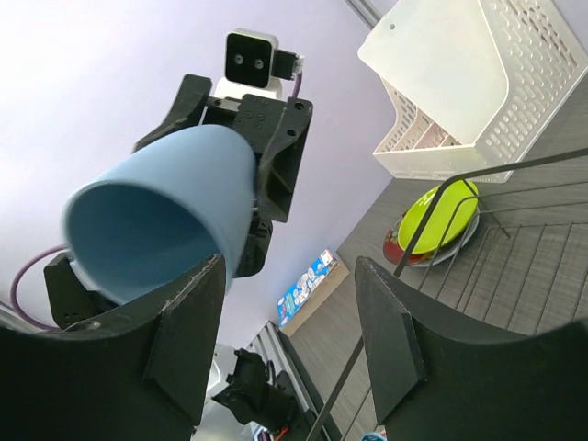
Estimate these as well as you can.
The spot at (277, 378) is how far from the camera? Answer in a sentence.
The depth of the spot at (277, 378) is 71.1 centimetres.
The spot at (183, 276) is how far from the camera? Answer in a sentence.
The depth of the spot at (183, 276) is 11.4 centimetres.
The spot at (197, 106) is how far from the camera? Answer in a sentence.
The depth of the spot at (197, 106) is 27.8 centimetres.
